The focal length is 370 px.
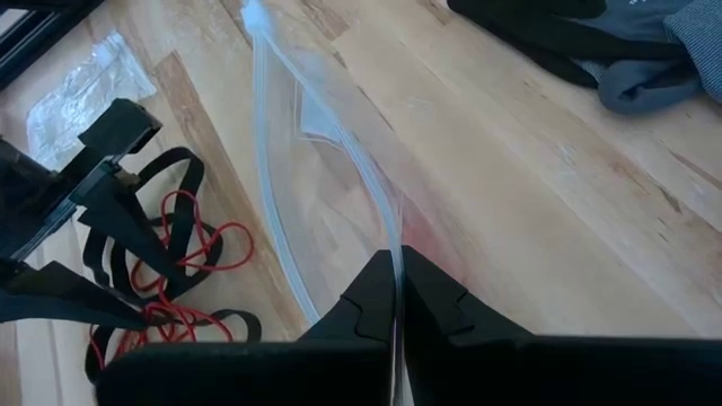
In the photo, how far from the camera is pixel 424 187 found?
25.1 centimetres

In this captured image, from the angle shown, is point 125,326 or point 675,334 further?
point 125,326

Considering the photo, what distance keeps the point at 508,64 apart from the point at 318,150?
152 mm

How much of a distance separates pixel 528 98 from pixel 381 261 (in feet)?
0.679

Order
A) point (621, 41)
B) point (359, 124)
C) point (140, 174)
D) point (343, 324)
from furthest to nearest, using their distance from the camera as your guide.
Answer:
point (140, 174) > point (359, 124) > point (621, 41) > point (343, 324)

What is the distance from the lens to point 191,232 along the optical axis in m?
0.299

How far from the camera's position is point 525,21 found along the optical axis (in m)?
0.251

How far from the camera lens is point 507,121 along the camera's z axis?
0.807 feet

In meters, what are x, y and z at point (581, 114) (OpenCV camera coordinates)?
(0.141, -0.056, 0.230)

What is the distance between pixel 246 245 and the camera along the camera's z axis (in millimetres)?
287

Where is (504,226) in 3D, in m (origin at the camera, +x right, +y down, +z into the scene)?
(0.090, 0.014, 0.225)

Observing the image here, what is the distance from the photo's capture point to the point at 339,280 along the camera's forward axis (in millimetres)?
251

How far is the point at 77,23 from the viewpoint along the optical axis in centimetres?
49.9

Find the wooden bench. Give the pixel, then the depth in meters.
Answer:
(542,226), 0.218 meters

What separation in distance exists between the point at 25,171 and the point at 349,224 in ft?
0.617

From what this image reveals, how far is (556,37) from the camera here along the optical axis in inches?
9.41

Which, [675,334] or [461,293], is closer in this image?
[461,293]

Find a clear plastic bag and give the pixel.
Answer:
(310, 134)

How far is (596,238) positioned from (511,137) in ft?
0.263
